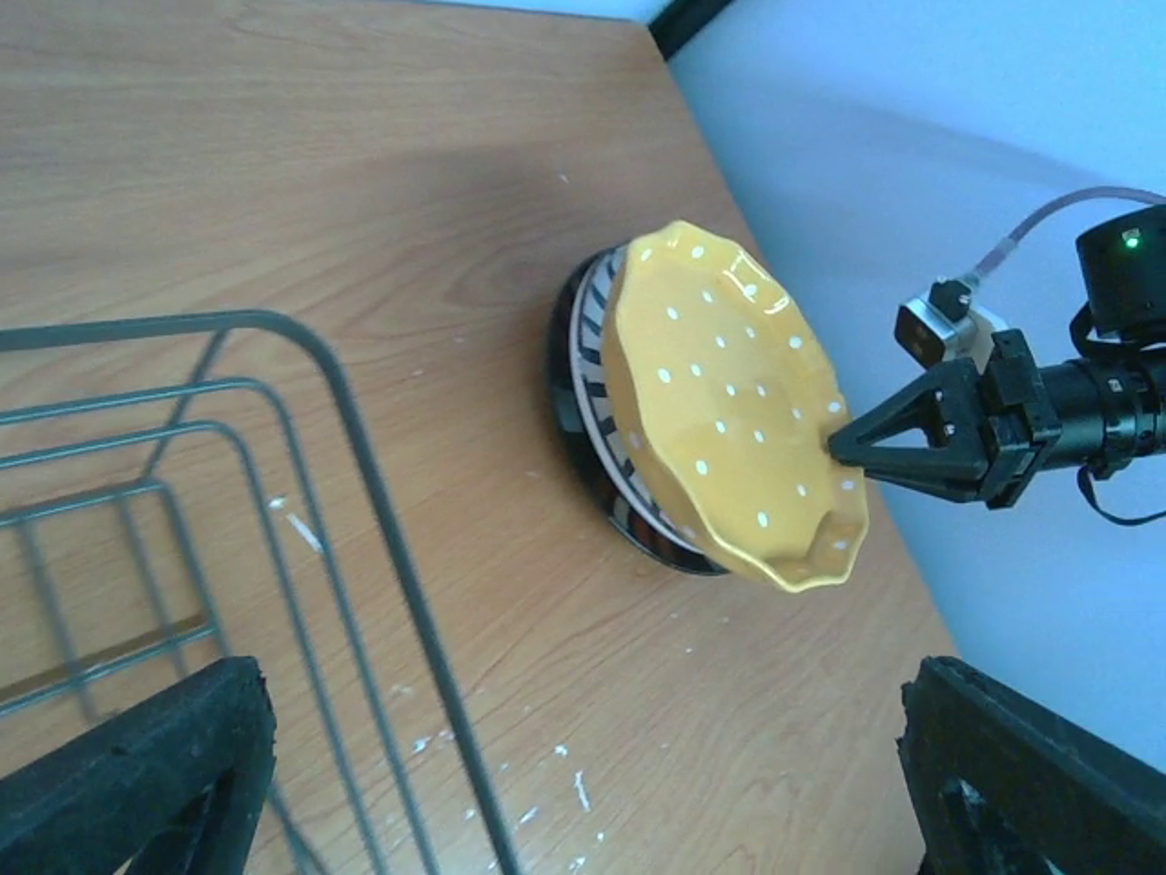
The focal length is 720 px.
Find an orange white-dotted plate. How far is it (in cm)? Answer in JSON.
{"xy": [722, 391], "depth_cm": 36.7}
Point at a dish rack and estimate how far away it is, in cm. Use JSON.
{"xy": [164, 502], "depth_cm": 28.0}
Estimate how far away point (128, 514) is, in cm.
27.0
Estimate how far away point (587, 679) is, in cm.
38.5
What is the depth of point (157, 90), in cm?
32.7
